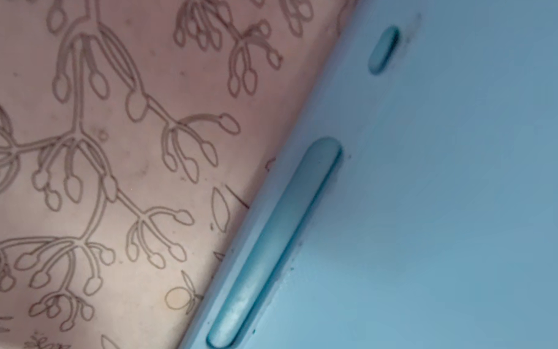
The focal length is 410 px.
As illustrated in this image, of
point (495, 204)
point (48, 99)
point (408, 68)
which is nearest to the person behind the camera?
point (48, 99)

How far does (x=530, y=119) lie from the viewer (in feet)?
0.400

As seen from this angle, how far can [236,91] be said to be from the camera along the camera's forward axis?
91 mm

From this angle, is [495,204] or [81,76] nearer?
[81,76]

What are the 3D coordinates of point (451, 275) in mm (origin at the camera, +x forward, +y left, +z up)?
(136, -57, -32)

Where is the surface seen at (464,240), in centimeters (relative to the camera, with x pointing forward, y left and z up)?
(13.2, -5.9, -2.1)

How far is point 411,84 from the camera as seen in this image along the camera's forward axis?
0.104m

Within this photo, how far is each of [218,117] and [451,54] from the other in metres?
0.059

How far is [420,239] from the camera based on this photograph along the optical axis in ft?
0.411

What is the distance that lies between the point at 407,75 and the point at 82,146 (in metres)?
0.075

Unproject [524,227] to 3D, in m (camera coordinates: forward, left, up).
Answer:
(0.139, -0.082, -0.017)

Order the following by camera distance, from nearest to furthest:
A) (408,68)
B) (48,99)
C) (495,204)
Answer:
(48,99) < (408,68) < (495,204)

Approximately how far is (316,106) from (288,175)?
1.6 centimetres

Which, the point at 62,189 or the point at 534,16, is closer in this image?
the point at 62,189

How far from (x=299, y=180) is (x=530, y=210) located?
0.085 m

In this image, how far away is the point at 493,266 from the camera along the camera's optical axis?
142mm

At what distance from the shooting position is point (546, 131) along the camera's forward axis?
126 mm

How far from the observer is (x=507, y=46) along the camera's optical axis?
110 millimetres

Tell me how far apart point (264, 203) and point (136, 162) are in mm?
31

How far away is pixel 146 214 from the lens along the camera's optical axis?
0.093 metres

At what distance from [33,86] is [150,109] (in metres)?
0.021

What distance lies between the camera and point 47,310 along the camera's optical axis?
3.68 inches

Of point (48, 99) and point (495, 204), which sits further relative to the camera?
point (495, 204)
